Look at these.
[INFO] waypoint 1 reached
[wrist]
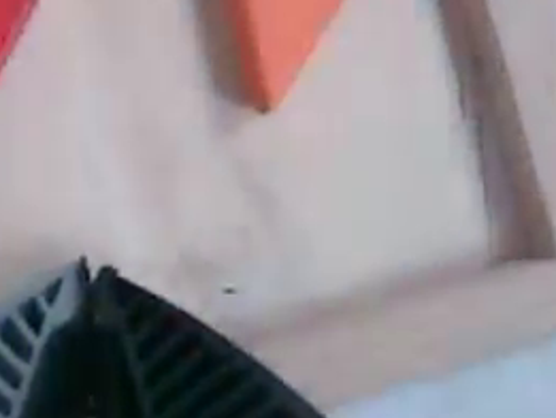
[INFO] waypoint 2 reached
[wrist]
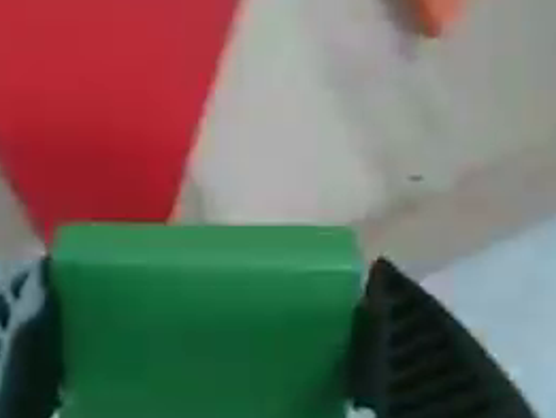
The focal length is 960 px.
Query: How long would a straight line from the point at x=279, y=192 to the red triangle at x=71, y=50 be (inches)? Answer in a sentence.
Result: They're about 1.8 inches apart.
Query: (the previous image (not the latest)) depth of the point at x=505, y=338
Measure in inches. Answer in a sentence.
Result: Its depth is about 5.2 inches.
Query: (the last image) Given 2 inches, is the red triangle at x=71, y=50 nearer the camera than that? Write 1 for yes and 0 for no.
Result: 0
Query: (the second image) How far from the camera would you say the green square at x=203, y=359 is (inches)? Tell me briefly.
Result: Roughly 4.8 inches.
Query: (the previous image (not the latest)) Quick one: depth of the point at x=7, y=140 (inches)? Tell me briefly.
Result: Maybe 4.6 inches.
